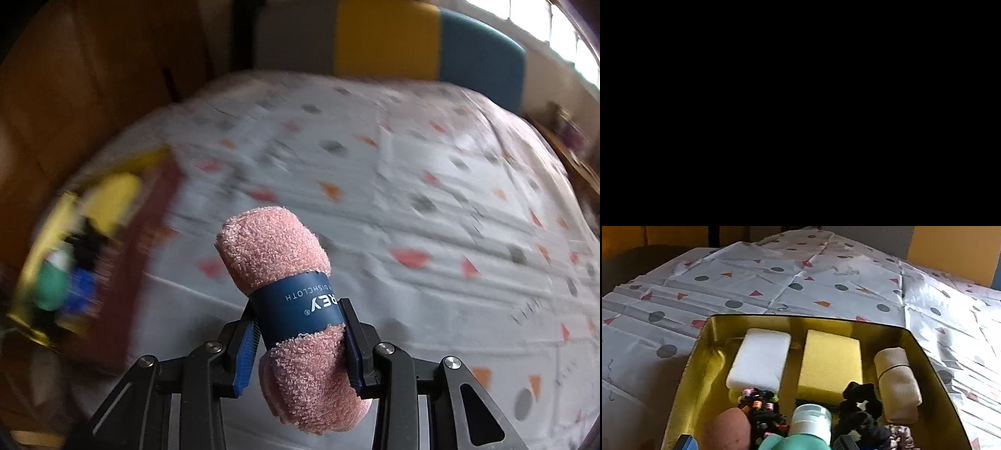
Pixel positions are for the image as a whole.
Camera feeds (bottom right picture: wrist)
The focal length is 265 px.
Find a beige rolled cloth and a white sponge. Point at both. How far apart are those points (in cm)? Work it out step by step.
Beige rolled cloth: pixel (896, 384), depth: about 27.9 cm
White sponge: pixel (758, 360), depth: about 30.6 cm
Gap across the image: about 16.1 cm
Depth gap = 30.6 - 27.9 = 2.7 cm
Straight-line distance = sqrt(gap across the image^2 + depth gap^2) = sqrt(16.1^2 + 2.7^2) = 16.3 cm
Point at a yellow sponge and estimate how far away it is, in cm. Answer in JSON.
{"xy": [830, 366], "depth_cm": 29.0}
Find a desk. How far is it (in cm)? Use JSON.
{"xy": [770, 282], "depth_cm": 52.1}
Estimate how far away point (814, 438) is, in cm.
20.1
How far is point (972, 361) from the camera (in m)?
0.379
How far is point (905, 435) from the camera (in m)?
0.240
